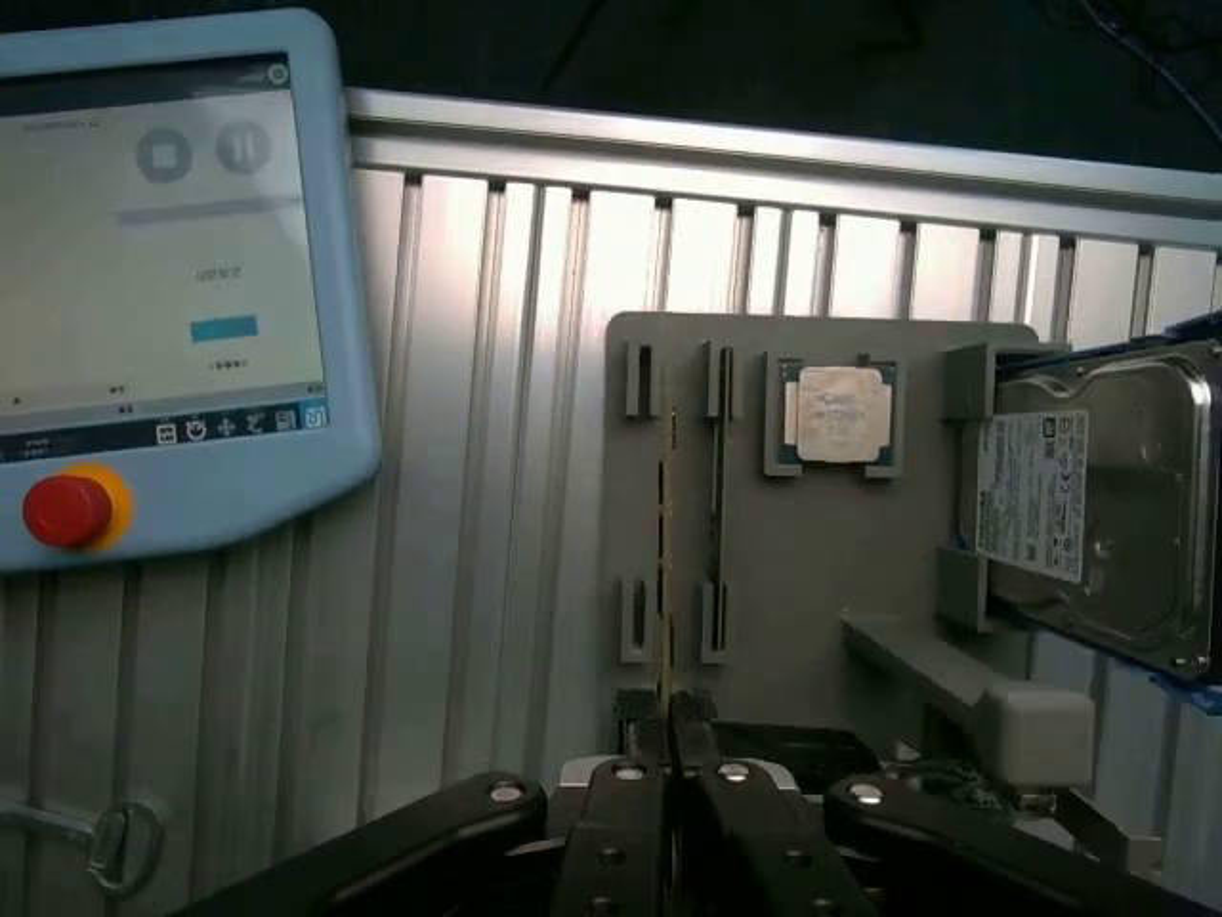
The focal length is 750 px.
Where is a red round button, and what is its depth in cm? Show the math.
Pixel: (65, 511)
Opposite edges: (67, 474), (67, 547)
Size in pixels = 547 - 474 = 73 px
Real size ~ 2.9 cm
Depth = focal length * real size / size in pixels = 750 * 2.9 / 73 = 29.8 cm
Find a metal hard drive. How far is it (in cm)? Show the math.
Pixel: (1089, 505)
Opposite edges: (1091, 354), (1091, 642)
Size in pixels = 642 - 354 = 288 px
Real size ~ 10.3 cm
Depth = focal length * real size / size in pixels = 750 * 10.3 / 288 = 26.8 cm
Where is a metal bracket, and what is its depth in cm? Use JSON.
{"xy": [121, 841], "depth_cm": 35.8}
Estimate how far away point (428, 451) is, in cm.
35.8
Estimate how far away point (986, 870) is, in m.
0.084
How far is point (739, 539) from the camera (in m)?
0.357
